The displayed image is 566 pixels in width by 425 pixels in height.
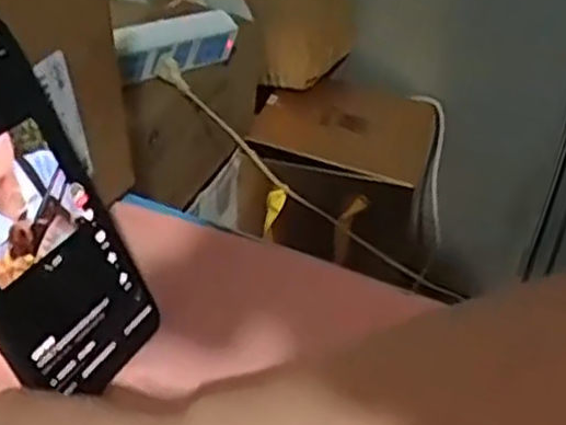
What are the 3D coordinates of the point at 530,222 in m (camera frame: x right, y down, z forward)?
(0.426, 0.018, 1.307)

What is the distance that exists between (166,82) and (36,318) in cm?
43.1

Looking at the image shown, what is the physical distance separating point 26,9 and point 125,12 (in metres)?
0.633

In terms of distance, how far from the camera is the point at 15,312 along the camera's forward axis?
0.322 metres

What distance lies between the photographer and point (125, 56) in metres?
0.707

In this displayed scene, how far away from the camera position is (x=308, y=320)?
1.331 ft

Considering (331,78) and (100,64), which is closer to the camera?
(100,64)

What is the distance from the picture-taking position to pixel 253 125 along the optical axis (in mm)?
1016

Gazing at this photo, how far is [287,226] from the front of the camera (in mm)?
944

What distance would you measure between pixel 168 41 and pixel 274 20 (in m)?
0.256

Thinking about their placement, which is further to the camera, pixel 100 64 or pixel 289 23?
pixel 289 23

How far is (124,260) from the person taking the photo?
0.370 metres

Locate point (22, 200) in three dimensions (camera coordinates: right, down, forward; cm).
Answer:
(-10.9, -0.5, 32.9)

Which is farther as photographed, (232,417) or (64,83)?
(64,83)

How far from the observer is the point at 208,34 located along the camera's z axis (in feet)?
2.414

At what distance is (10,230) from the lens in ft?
1.062

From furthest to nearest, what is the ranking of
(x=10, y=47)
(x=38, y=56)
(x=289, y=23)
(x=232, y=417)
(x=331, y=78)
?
(x=331, y=78) → (x=289, y=23) → (x=38, y=56) → (x=10, y=47) → (x=232, y=417)

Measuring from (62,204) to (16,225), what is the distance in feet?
0.087

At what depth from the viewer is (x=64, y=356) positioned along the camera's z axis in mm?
339

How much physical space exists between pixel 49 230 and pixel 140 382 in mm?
82

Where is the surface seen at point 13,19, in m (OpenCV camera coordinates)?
(-0.122, -0.088, 0.359)

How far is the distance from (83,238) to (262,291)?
10.5 cm

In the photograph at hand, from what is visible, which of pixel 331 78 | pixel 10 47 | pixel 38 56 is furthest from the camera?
pixel 331 78
